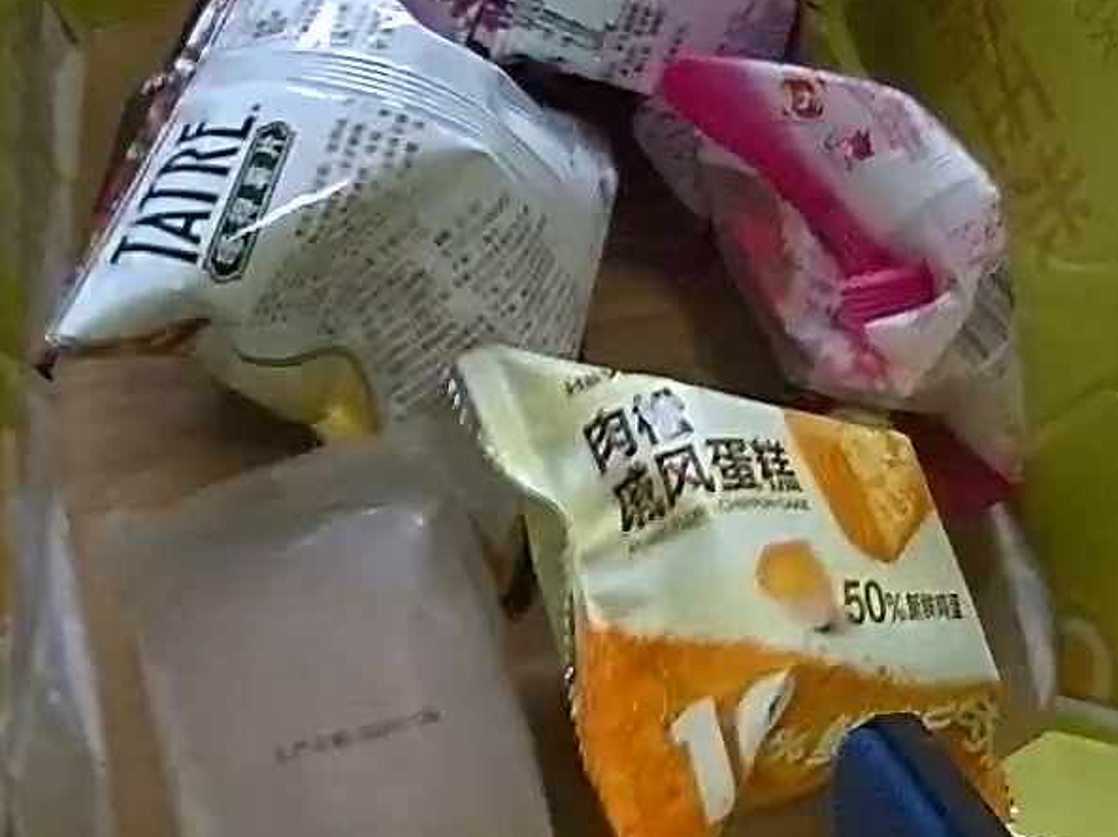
Suppose someone pokes the white chip bag at (357,193) so it slides right in the picture; does it go away from the centre or toward the centre of the frame?

toward the centre

Stitching this image onto the right end of a panorama, would the white chip bag at (357,193) sit nearer the stitch line than the far edge?

yes

